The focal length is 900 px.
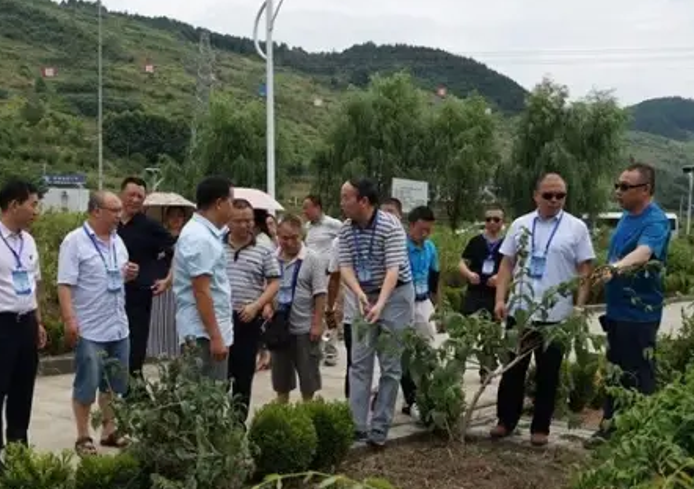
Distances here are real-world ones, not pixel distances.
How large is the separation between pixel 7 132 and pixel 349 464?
53.7 meters

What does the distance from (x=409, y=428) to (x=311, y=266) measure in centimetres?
126

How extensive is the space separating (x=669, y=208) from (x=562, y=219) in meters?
74.9

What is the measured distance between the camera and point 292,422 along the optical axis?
461 cm

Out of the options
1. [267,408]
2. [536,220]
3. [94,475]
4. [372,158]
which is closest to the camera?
[94,475]

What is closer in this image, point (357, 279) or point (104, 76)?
point (357, 279)

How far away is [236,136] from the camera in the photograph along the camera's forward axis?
36553 millimetres

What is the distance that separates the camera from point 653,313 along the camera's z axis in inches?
208

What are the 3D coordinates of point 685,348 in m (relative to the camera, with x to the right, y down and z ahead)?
(2.42, 0.74, 6.41)

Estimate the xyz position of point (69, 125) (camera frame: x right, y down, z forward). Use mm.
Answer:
(-18608, -7994, 60935)

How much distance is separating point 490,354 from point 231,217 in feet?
5.42

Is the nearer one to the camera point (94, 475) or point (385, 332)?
point (94, 475)

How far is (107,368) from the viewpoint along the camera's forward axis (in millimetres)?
4488

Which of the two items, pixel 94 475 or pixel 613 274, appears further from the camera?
pixel 613 274

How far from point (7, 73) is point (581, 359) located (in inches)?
2882

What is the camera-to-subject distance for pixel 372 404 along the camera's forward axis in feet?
19.7

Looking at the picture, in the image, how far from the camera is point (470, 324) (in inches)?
202

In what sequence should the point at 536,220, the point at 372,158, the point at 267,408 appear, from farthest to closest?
the point at 372,158 > the point at 536,220 > the point at 267,408

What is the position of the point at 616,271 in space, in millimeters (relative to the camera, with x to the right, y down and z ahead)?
(1474, 147, 4932)

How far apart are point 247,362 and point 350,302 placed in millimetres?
789

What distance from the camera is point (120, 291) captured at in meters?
5.28

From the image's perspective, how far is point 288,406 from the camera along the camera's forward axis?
4.76 m

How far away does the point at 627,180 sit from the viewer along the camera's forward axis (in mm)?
5332
